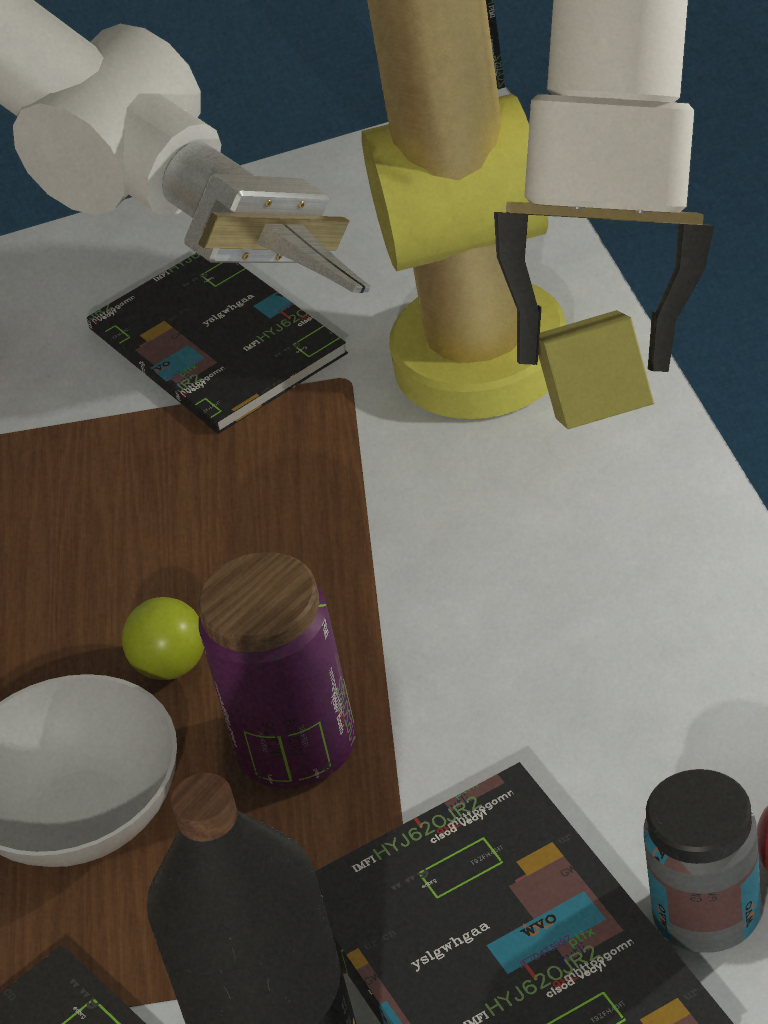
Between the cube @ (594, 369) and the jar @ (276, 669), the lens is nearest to the cube.
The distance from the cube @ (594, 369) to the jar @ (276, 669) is one foot.
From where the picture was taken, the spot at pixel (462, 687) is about five feet away.
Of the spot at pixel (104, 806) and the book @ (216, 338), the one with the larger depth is the book @ (216, 338).
